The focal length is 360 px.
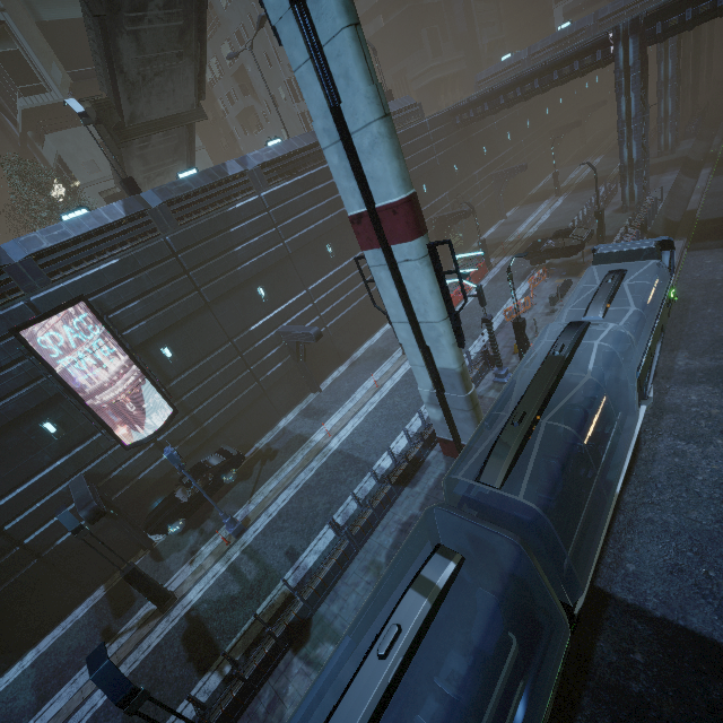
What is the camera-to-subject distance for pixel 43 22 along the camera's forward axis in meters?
26.0

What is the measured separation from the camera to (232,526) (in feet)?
51.8

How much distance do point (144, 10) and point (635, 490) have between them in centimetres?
2697

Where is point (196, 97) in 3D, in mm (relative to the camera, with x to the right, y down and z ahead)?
(-9321, -14856, 20359)

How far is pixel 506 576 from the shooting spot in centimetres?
768

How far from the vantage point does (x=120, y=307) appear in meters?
16.5

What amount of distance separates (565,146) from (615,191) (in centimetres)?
2578

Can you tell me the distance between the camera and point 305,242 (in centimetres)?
2284

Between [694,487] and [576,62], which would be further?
[576,62]

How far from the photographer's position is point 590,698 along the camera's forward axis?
8664 mm

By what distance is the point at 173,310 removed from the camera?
58.6ft

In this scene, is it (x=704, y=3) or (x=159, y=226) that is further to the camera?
(x=704, y=3)

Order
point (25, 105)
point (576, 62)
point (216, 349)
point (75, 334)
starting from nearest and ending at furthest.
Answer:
point (75, 334)
point (216, 349)
point (576, 62)
point (25, 105)

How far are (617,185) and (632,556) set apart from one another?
34572 millimetres

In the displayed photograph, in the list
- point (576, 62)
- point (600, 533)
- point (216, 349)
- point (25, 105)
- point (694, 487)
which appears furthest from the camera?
point (25, 105)

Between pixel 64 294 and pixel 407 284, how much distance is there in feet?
47.0

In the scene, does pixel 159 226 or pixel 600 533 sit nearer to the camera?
pixel 600 533

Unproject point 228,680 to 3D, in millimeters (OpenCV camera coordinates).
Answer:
(-4094, 9842, 11148)

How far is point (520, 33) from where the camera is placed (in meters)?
68.1

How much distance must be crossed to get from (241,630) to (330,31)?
56.6 feet

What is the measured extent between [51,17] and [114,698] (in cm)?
4108

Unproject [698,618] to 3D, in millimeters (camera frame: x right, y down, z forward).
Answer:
(8461, 6448, 9070)

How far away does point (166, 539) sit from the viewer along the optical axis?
1770 cm
